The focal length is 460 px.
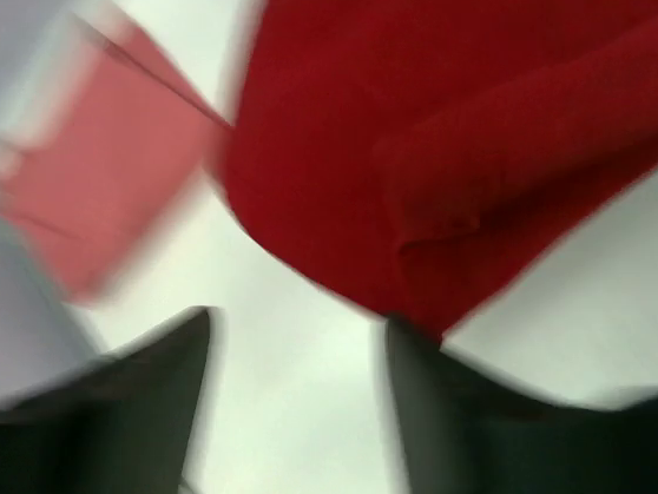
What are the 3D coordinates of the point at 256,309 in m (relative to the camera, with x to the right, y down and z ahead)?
(-0.074, 0.064, 0.470)

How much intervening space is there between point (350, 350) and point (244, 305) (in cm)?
12.1

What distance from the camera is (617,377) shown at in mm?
369

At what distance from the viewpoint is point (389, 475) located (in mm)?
411

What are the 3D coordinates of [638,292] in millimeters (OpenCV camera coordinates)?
(248, 37, 371)

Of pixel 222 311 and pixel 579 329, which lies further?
pixel 222 311

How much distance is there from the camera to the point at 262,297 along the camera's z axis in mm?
469

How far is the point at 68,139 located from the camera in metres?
0.532

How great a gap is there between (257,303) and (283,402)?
10.2 centimetres

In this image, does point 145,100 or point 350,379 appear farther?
point 145,100

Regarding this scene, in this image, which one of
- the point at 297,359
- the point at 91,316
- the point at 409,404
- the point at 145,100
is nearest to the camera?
the point at 409,404

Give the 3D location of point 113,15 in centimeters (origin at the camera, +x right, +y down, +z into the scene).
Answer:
(-26.9, -28.9, 57.4)

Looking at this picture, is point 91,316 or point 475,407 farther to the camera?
point 91,316

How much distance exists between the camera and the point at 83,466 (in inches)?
2.31

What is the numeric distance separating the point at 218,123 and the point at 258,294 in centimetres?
18.7

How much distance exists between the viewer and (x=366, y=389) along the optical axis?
0.427 metres

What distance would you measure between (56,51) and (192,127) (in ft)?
0.902

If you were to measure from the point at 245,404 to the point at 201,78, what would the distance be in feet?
1.188

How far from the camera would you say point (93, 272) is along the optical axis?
1.604 ft

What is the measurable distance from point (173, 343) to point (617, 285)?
382 millimetres

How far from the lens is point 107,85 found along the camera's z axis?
508 millimetres

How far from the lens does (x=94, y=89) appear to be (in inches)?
20.34

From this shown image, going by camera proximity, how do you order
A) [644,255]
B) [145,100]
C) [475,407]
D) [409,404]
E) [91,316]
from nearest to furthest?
[475,407]
[409,404]
[644,255]
[145,100]
[91,316]
